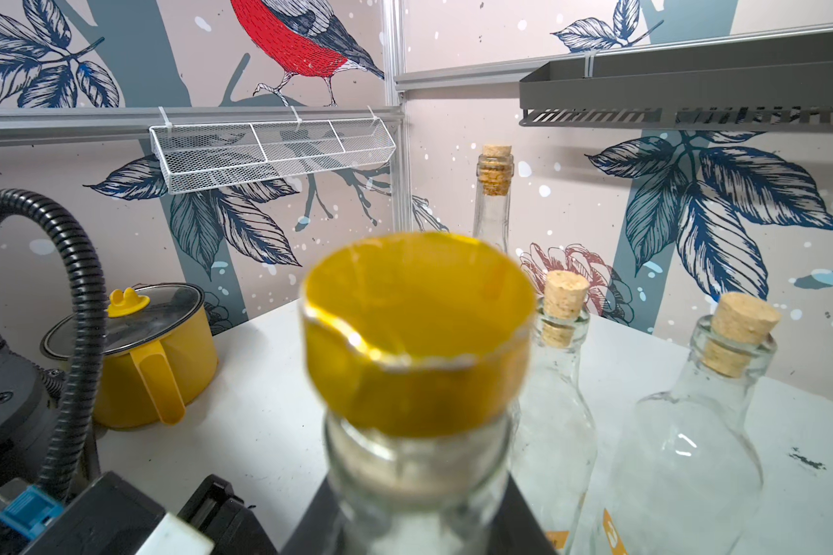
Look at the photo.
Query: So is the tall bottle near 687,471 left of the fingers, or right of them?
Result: Right, no doubt.
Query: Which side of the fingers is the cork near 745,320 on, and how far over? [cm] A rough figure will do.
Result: Maybe 15 centimeters to the right.
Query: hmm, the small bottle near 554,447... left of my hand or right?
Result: Right!
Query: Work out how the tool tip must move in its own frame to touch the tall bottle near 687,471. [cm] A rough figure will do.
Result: The TCP reaches the tall bottle near 687,471 after a tool-frame translation of 15 centimeters to the right, 9 centimeters down and 5 centimeters forward.
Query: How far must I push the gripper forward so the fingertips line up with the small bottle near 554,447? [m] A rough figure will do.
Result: 0.06 meters.
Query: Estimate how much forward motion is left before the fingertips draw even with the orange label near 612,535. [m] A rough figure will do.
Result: I'd say 0.06 meters.
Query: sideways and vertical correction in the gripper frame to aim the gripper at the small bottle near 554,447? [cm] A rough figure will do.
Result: You'd move 8 centimeters to the right and 9 centimeters down.
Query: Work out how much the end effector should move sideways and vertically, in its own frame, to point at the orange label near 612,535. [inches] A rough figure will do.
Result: The in-plane displacement from the gripper axis to the orange label near 612,535 amounts to 5 inches to the right and 7 inches down.
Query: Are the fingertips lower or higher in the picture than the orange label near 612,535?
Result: In the picture, the fingertips appear higher than the orange label near 612,535.
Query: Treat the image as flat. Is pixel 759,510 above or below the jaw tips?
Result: Pixel 759,510 appears below the jaw tips in the image.
